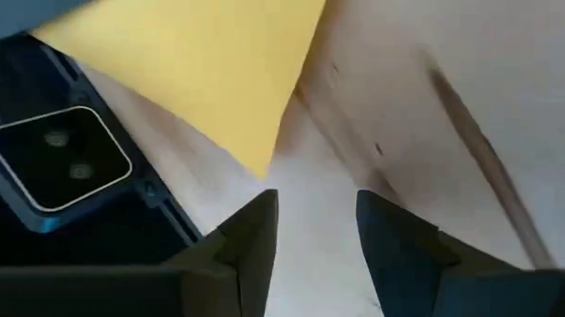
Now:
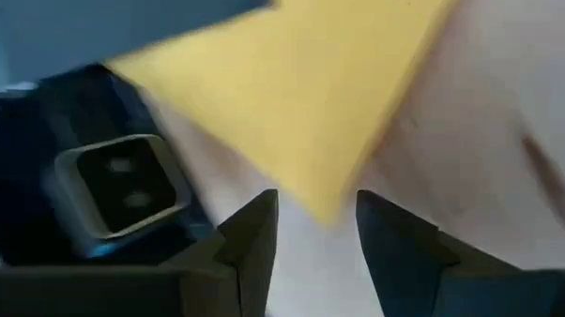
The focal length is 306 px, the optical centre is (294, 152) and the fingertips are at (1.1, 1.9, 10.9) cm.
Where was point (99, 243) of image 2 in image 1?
[46, 216]
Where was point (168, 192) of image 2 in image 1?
[117, 163]
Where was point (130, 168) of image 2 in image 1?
[68, 141]
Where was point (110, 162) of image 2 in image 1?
[45, 137]
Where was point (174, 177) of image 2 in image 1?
[125, 148]
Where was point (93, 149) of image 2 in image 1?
[18, 124]
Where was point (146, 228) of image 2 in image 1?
[97, 197]
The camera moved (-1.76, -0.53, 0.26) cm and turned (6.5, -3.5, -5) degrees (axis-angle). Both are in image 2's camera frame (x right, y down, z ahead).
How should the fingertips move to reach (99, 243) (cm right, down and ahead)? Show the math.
Match in image 1: (46, 216)
Lens distortion: small
Without the rotation = (46, 216) rotated by (-6.5, 3.5, 5) degrees = (64, 228)
Parallax in x = 64 - 99 = -35 px
Pixels from centre = 64 - 294 = -230 px
Depth = (focal length * move right - pixels from centre * move ahead) / parallax = (306 * (-1.76) - (-230) * 0.26) / (-35) = (-538.56 - (-59.8)) / (-35) = -478.76 / (-35) = 13.7 cm
Right of the camera = (x - centre x) * depth / focal length = (99 - 294) * 13.7 / 306 = -8.7 cm
Down from the camera = (y - centre y) * depth / focal length = (243 - 152) * 13.7 / 306 = 4.1 cm
From the fingertips = (right, down, depth) - fingertips = (-8.7, 4.1, 13.7) - (1.1, 1.9, 10.9) = (-9.8, 2.2, 2.8) cm
Would closing now pinch that exact spot? no
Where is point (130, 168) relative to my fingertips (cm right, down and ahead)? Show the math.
Match in image 1: (68, 141)
Lens distortion: small
Without the rotation = (68, 141) rotated by (-6.5, 3.5, 5) degrees = (96, 157)
Parallax in x = 96 - 130 = -34 px
Pixels from centre = 96 - 294 = -198 px
Depth = (focal length * move right - pixels from centre * move ahead) / parallax = (306 * (-1.76) - (-198) * 0.26) / (-34) = (-538.56 - (-51.48)) / (-34) = -487.08 / (-34) = 14.3 cm
Right of the camera = (x - centre x) * depth / focal length = (130 - 294) * 14.3 / 306 = -7.7 cm
Down from the camera = (y - centre y) * depth / focal length = (168 - 152) * 14.3 / 306 = 0.7 cm
From the fingertips = (right, down, depth) - fingertips = (-7.7, 0.7, 14.3) - (1.1, 1.9, 10.9) = (-8.8, -1.2, 3.4) cm
Would closing now pinch that exact spot? no
